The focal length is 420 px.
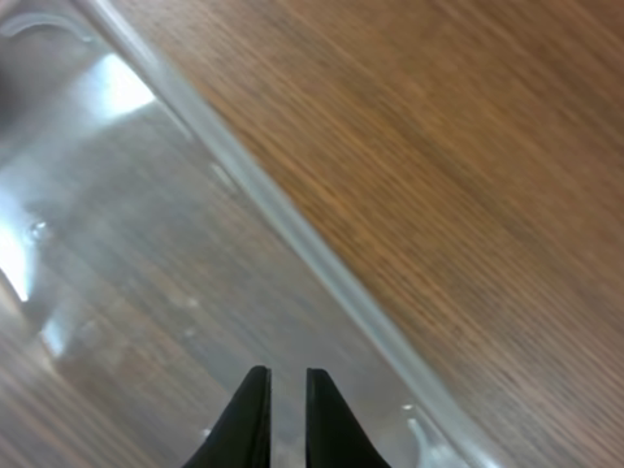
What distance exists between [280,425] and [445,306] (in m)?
0.09

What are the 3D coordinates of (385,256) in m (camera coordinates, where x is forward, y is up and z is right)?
(0.182, -0.010, 0.031)

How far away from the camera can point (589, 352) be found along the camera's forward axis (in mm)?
187

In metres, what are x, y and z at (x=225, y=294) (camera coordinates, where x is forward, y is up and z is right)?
(0.181, -0.026, -0.038)

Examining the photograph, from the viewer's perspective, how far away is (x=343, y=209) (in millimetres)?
180

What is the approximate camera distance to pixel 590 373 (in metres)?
0.19

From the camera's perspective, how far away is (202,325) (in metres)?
0.18

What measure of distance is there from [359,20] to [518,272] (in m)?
0.13

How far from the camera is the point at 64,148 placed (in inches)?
6.90

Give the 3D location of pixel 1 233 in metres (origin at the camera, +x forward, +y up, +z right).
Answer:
(0.176, 0.000, -0.136)

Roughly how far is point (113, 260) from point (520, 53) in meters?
0.19

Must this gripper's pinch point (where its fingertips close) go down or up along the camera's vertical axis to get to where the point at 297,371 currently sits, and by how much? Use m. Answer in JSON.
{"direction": "down", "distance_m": 0.025}

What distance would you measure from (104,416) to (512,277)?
18.8cm

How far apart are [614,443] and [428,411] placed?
8.1cm

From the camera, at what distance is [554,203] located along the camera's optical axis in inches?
7.20

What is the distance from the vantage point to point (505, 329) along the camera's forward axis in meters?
0.18

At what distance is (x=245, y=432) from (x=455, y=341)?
0.463 feet

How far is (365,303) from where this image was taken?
183mm

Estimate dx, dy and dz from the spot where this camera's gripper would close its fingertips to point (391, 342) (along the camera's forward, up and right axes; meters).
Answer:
(0.089, -0.012, 0.040)

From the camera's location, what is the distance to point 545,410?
0.19 meters

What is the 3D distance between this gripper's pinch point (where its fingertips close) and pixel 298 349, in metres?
0.09

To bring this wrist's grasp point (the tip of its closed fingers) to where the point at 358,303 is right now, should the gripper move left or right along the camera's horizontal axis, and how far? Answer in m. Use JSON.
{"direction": "right", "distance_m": 0.025}
